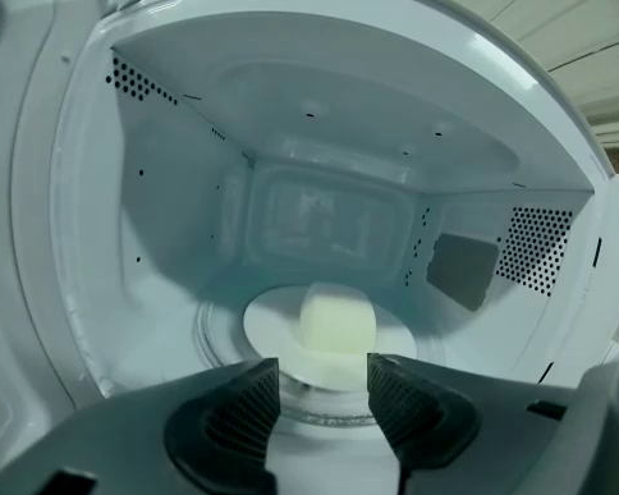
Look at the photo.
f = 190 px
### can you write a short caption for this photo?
a robot gripper reaches into an open microwave with a pale block on a white plate inside.

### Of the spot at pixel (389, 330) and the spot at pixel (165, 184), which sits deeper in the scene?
the spot at pixel (389, 330)

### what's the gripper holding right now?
nothing, it's open and empty

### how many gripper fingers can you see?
two

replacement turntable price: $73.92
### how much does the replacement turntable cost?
$73.92

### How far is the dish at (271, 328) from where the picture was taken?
5.5 inches

